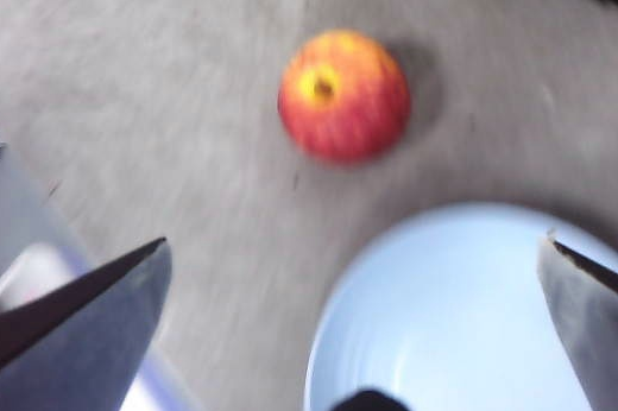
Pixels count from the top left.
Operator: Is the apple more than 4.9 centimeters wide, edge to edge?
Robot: yep
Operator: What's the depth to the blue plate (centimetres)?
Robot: around 30.4 centimeters
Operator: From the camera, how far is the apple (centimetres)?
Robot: around 28.6 centimeters
